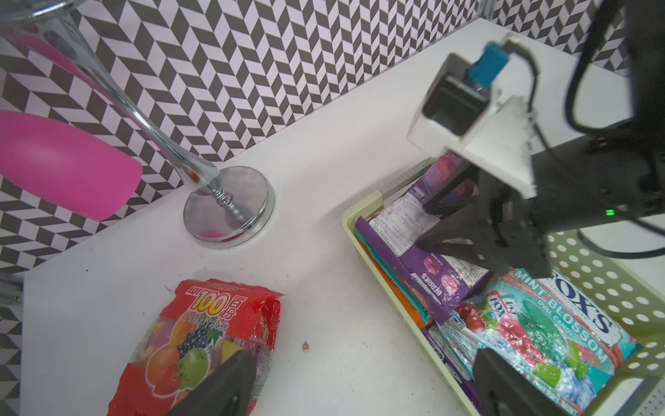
depth to the red candy bag at (215, 325) (centimeters) = 28.0
distance from camera to pixel (511, 152) (centimeters) = 14.4
depth of pixel (192, 243) (centimeters) = 40.5
